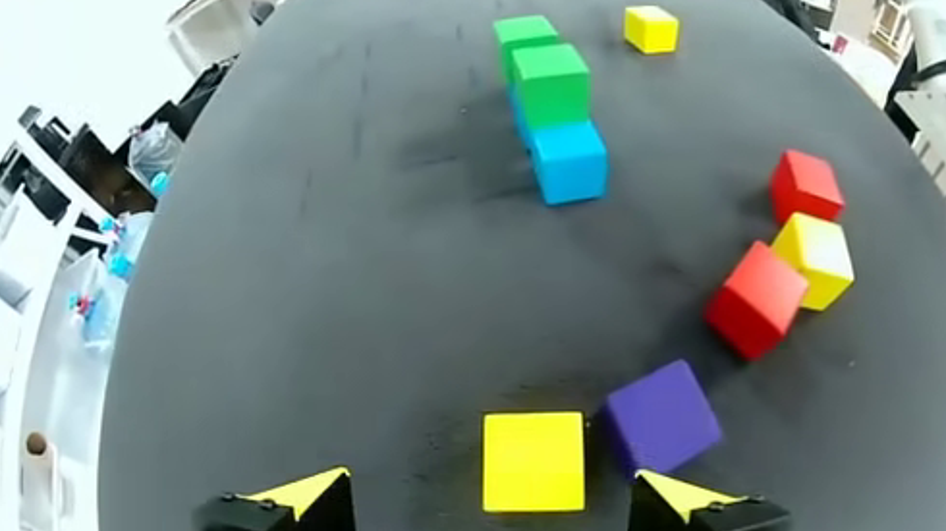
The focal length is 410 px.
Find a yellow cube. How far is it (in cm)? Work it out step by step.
Pixel: (533, 460)
Edges: (481, 462), (584, 462)
Apparent size = 584 - 481 = 103 px
True size: about 3.1 cm
Distance = focal length * true size / apparent size = 410 * 3.1 / 103 = 12.3 cm
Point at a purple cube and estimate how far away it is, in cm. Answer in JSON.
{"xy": [663, 416], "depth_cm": 11.5}
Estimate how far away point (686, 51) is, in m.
0.24
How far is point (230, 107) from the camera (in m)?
0.31
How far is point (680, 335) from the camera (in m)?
0.16
